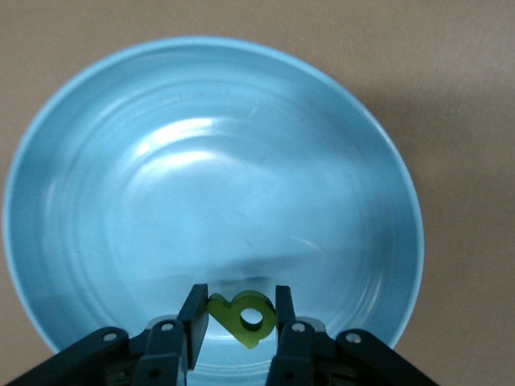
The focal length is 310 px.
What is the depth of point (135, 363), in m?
0.105
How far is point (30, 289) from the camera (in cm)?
15.9
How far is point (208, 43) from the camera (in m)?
0.121
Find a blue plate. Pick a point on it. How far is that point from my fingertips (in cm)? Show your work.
Where the fingertips would meet: pixel (240, 314), depth ≈ 16.4 cm
Blue plate: pixel (212, 161), depth ≈ 15.6 cm
Ahead = object depth - fingertip depth = 15.6 - 16.4 = -0.8 cm
Right of the fingertips ≈ -1.4 cm
Down from the fingertips ≈ -8.0 cm
Total distance = sqrt(ahead^2 + right^2 + down^2) = sqrt((-0.8)^2 + (-1.4)^2 + (-8.0)^2) = 8.2 cm
